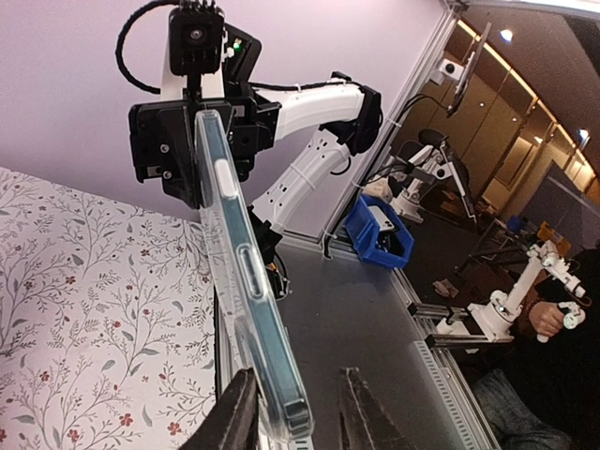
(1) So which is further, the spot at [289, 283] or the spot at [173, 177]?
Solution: the spot at [289, 283]
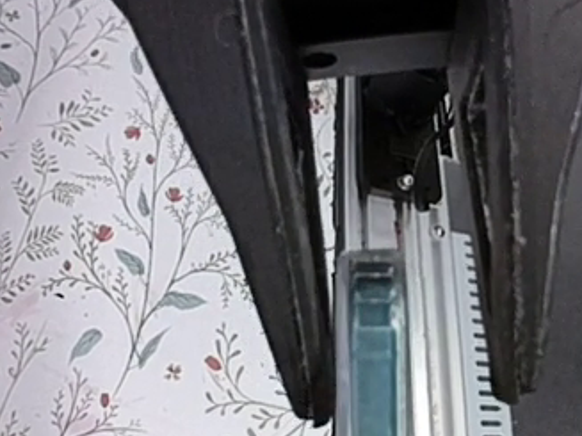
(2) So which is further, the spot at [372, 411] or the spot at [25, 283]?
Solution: the spot at [25, 283]
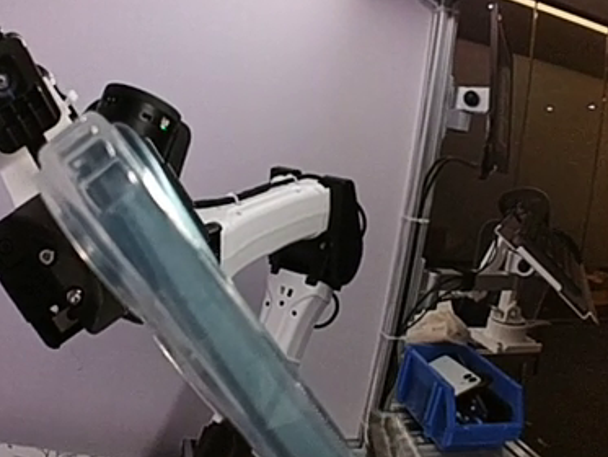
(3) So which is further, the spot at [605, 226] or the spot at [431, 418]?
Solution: the spot at [605, 226]
